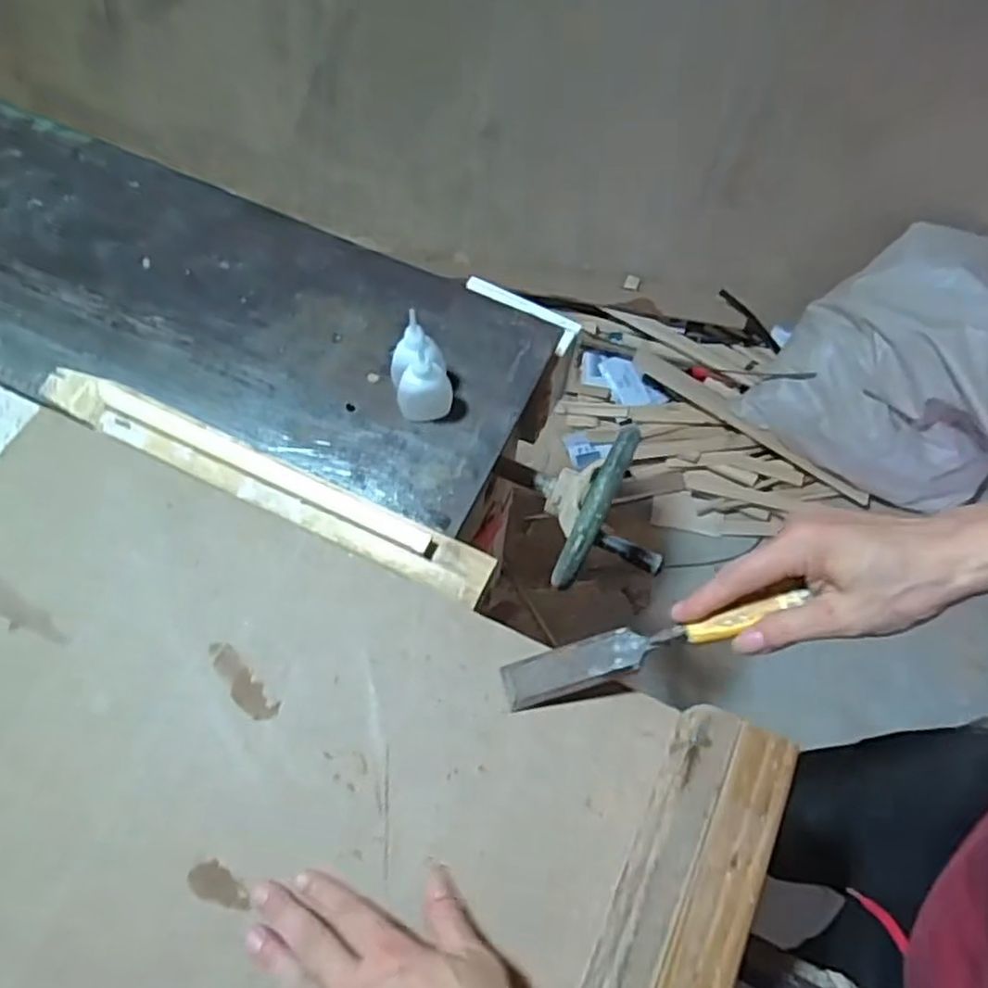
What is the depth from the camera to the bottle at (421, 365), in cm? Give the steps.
Edges: (410, 309), (438, 421)
Real span parallel to the image plane ≈ 9.5 cm
Apparent span = √((438 - 410)² + (421 - 309)²) = 115 px
Focal length ≈ 710 px
Depth = focal length × real span / apparent span = 710 × 9.5 / 115 = 58.7 cm
